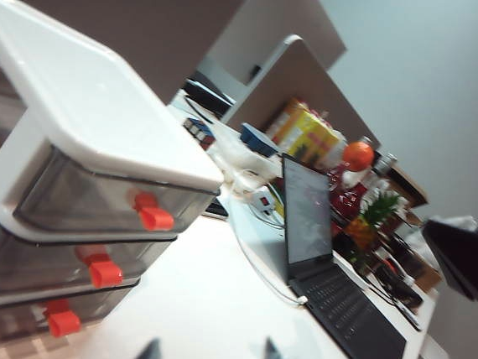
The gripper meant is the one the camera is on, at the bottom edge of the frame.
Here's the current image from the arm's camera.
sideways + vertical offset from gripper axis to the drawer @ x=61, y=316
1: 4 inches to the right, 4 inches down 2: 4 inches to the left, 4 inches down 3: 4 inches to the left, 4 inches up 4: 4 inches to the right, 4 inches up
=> 2: 4 inches to the left, 4 inches down
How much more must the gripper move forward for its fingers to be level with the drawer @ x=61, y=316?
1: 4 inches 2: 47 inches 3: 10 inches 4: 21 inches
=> 1: 4 inches
